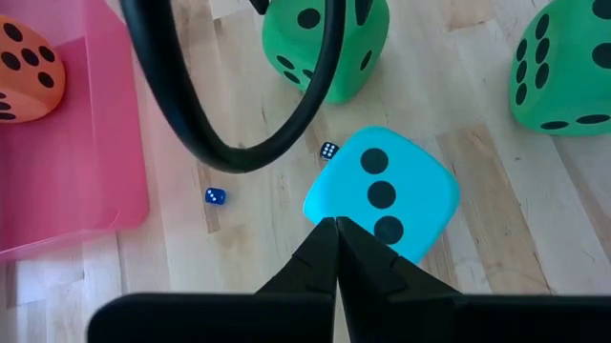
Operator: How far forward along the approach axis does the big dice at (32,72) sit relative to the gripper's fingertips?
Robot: 8.8 in
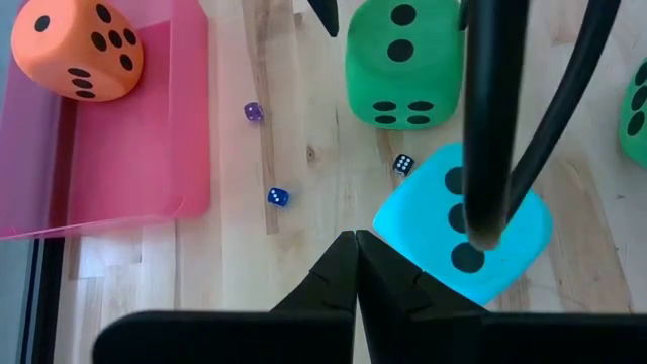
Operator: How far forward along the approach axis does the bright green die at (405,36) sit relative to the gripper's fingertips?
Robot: 5.5 in
